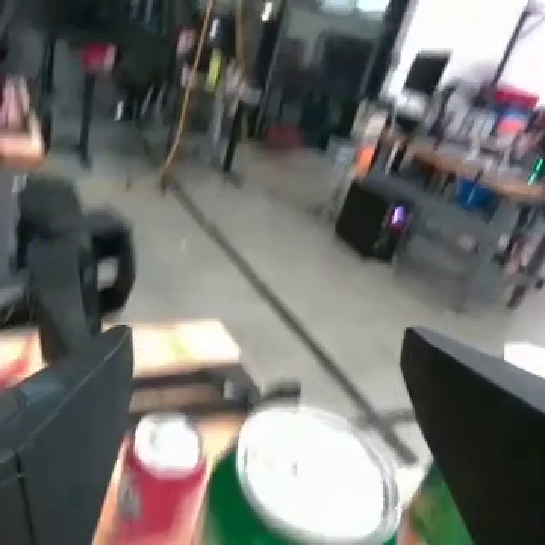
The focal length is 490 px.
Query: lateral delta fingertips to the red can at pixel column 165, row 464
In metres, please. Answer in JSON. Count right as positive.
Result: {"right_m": -0.061}
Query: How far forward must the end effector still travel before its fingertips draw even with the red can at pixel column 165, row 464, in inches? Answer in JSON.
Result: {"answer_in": 7.4}
